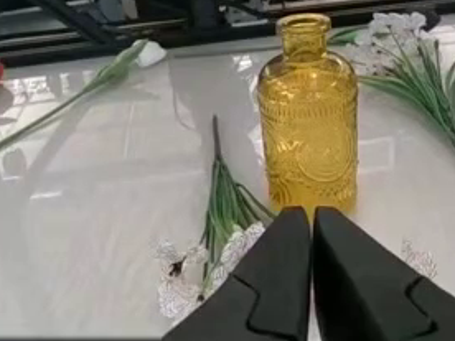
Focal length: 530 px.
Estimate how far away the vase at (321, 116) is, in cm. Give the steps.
Physical span ≈ 6.0 cm
Endpoints: (261, 116), (355, 116)
Span in the image = 355 - 261 = 94 px
Depth = focal length · physical span / span in the image = 530 · 6.0 / 94 = 33.8 cm
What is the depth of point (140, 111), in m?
0.54
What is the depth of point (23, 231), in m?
0.37
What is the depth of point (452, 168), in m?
0.40
